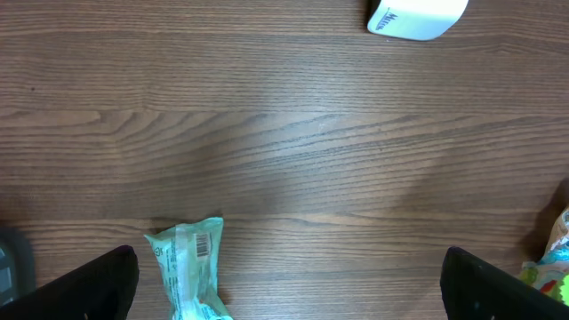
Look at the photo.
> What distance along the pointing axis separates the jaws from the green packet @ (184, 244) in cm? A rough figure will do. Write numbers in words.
seventeen centimetres
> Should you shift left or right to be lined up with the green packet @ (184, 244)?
left
